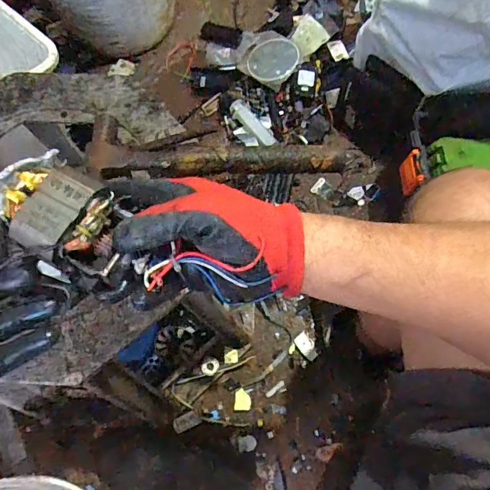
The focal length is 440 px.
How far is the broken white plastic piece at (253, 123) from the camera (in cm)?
92.8
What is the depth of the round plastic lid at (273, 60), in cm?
96.2
